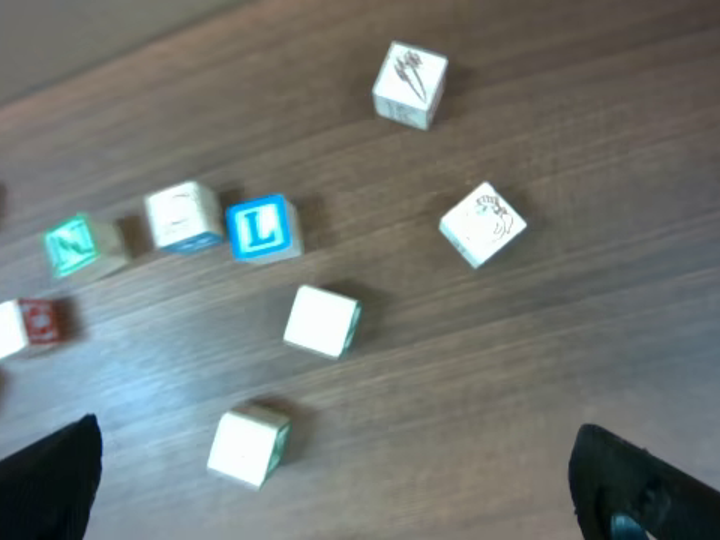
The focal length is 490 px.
Q: In the real world, how wide is the top block at [408, 87]? Use a full sentence.
A: The real width of the top block at [408, 87] is roughly 3.4 cm.
Q: Not the length, the width: how wide is the pale cube at [482, 224]? Use a full sentence.
A: The width of the pale cube at [482, 224] is 3.3 cm.
